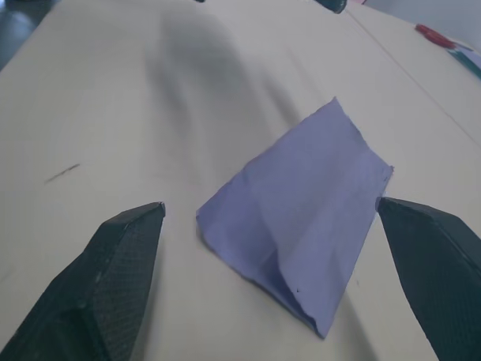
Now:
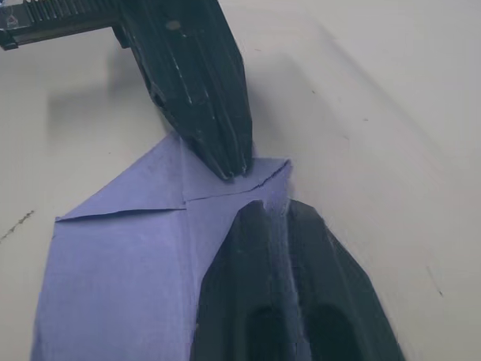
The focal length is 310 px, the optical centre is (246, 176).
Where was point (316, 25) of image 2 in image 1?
[310, 87]
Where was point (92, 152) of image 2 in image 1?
[127, 129]
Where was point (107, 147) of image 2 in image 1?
[139, 129]
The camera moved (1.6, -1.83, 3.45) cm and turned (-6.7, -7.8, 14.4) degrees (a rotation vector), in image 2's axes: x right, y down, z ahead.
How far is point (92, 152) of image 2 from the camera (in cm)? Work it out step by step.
Match in image 1: (127, 129)
Lens distortion: small
With the camera's turn undone = (127, 129) rotated by (6.7, 7.8, -14.4) degrees = (159, 120)
Shift in x = 159 - 92 = 67 px
Pixels from centre = 159 - 246 = -87 px
Depth = (focal length * move right - pixels from centre * move ahead) / shift = (310 * 1.6 - (-87) * 3.45) / 67 = (496 - (-300.15)) / 67 = 796.15 / 67 = 11.9 cm
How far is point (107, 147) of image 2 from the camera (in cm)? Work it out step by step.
Match in image 1: (139, 129)
Lens distortion: small
With the camera's turn undone = (139, 129) rotated by (6.7, 7.8, -14.4) degrees = (170, 117)
Shift in x = 170 - 107 = 63 px
Pixels from centre = 170 - 246 = -76 px
Depth = (focal length * move right - pixels from centre * move ahead) / shift = (310 * 1.6 - (-76) * 3.45) / 63 = (496 - (-262.2)) / 63 = 758.2 / 63 = 12.0 cm
